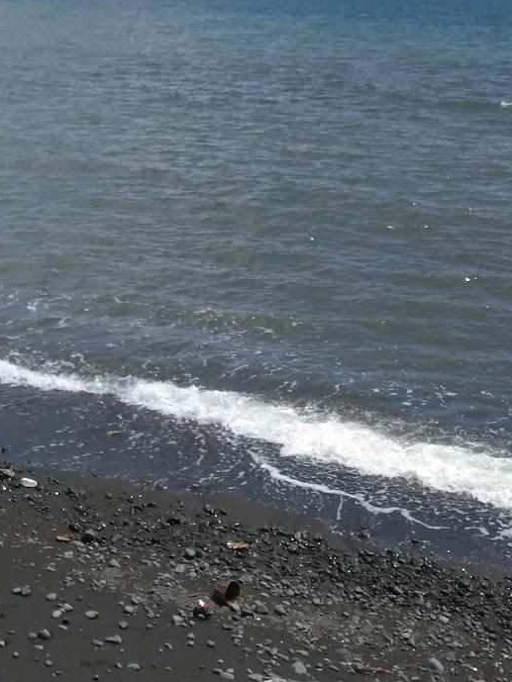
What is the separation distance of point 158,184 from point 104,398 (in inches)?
586

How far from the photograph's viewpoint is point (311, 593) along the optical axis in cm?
1119

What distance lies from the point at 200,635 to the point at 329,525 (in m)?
3.02

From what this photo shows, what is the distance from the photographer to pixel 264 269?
22.0 meters

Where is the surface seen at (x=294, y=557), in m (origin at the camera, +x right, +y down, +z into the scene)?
(0.39, 2.32, 11.84)

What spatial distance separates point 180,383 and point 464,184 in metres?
16.8

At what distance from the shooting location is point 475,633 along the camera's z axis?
428 inches

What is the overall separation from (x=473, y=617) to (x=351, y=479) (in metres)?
3.04

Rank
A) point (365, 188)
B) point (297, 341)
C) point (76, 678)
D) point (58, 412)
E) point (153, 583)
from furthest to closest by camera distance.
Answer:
point (365, 188)
point (297, 341)
point (58, 412)
point (153, 583)
point (76, 678)

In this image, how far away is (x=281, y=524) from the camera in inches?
495

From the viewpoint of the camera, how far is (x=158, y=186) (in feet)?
95.8

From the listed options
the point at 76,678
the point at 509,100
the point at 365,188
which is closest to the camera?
the point at 76,678

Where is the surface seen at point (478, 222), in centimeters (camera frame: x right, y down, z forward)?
(551, -301, 2632)

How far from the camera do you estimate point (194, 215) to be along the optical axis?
26216 millimetres

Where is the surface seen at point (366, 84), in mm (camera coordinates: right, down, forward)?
(6047, -13943, 55817)

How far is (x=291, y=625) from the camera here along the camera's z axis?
1055 centimetres

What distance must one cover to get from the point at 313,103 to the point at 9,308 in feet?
103

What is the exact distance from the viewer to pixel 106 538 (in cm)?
1175

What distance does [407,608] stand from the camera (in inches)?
439

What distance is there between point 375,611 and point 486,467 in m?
4.05

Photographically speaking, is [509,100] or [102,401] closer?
[102,401]

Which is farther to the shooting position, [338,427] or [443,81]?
[443,81]

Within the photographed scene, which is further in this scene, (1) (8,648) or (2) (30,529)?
(2) (30,529)
